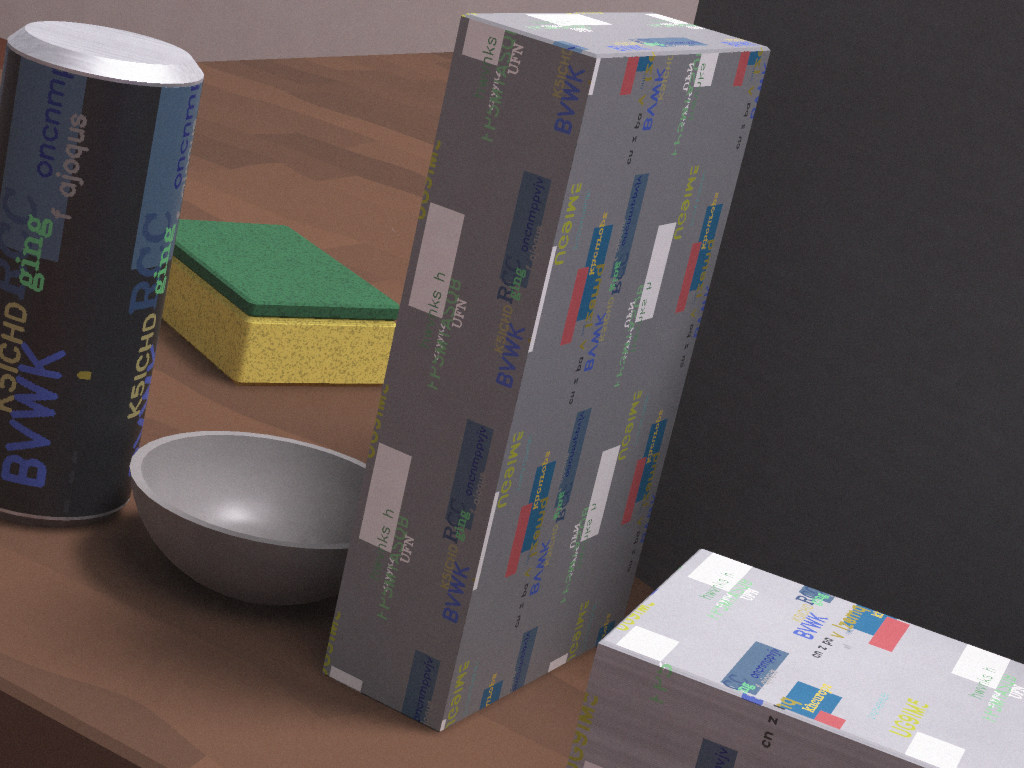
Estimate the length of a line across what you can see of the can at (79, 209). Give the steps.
Actual span ≈ 13.9 cm
Edges: (27, 524), (110, 28)
Span in the image = √((110 - 27)² + (524 - 28)²) = 503 px
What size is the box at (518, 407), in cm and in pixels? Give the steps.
Actual span ≈ 18.8 cm
Edges: (436, 730), (621, 12)
Span in the image = √((621 - 436)² + (730 - 12)²) = 741 px
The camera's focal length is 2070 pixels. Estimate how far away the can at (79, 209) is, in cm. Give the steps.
Distance from the camera = focal length × actual span / span in the image = 2070 × 13.9 / 503 = 57.2 cm
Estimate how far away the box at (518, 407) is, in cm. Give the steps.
Distance from the camera = focal length × actual span / span in the image = 2070 × 18.8 / 741 = 52.5 cm
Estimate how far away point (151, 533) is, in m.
0.555
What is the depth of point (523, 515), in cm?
51.3
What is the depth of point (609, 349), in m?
0.523
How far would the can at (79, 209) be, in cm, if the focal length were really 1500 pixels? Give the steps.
Distance from the camera = focal length × actual span / span in the image = 1500 × 13.9 / 503 = 41.5 cm
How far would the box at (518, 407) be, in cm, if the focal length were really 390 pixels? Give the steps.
Distance from the camera = focal length × actual span / span in the image = 390 × 18.8 / 741 = 9.9 cm
